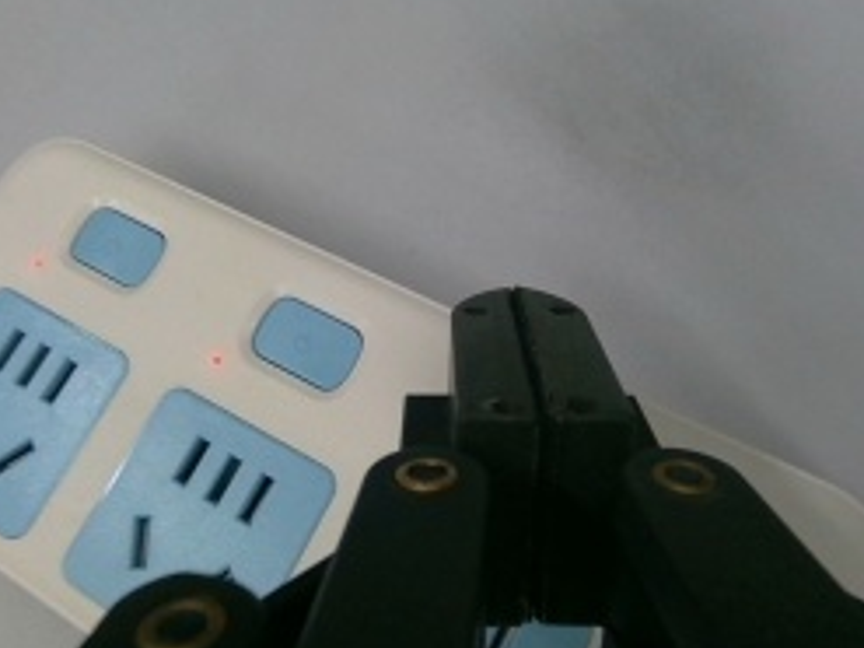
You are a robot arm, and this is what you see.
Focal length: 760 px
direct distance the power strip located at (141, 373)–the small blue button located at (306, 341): 2.8 cm
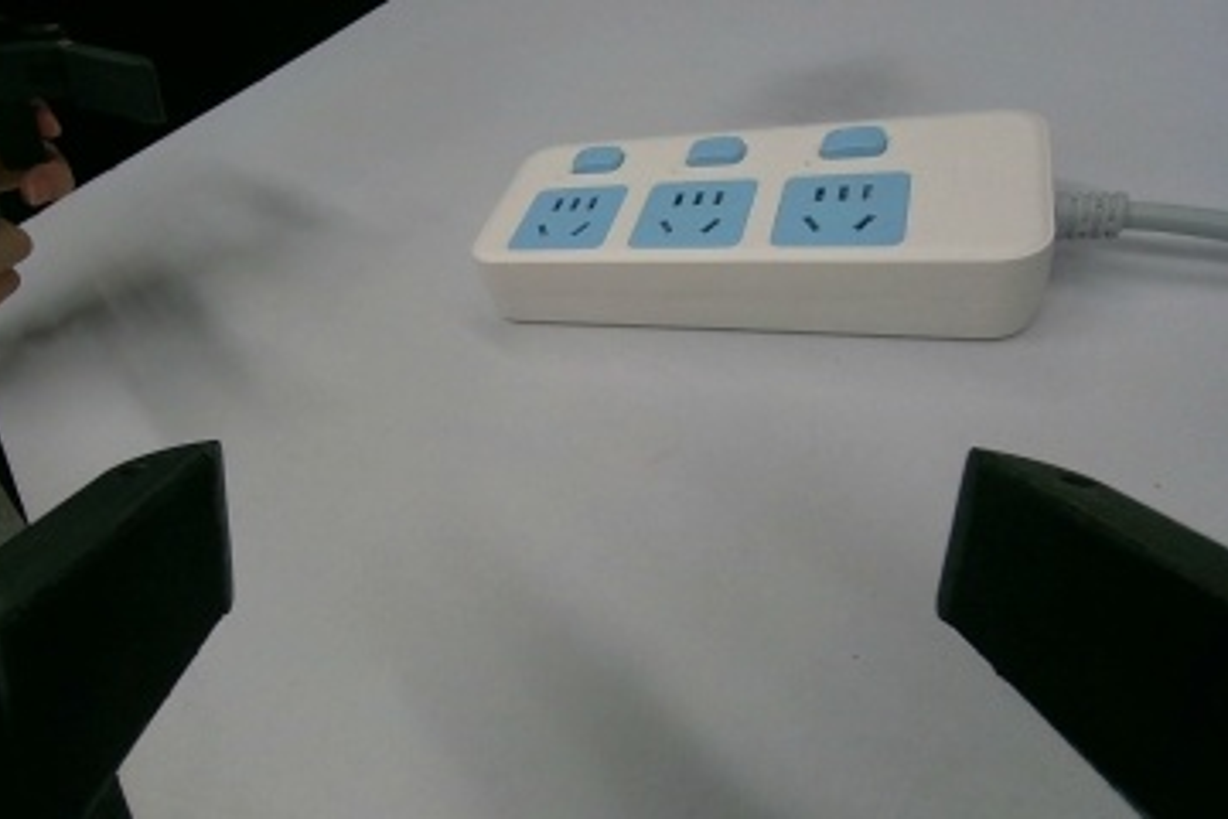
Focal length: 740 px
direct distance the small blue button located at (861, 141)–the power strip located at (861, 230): 3.8 cm
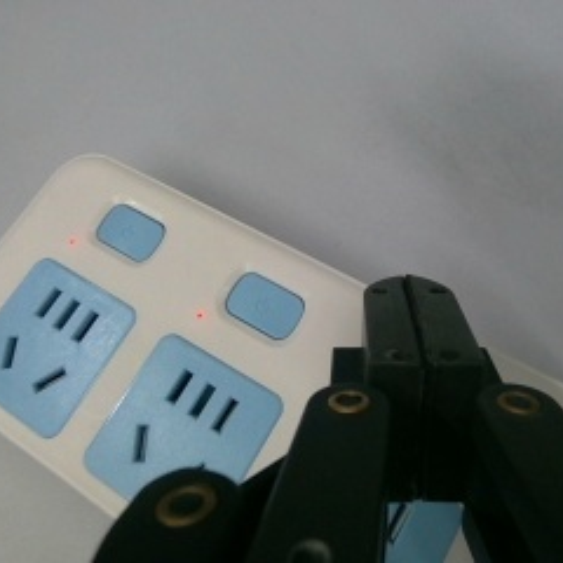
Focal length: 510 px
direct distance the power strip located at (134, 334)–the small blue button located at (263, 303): 3.1 cm
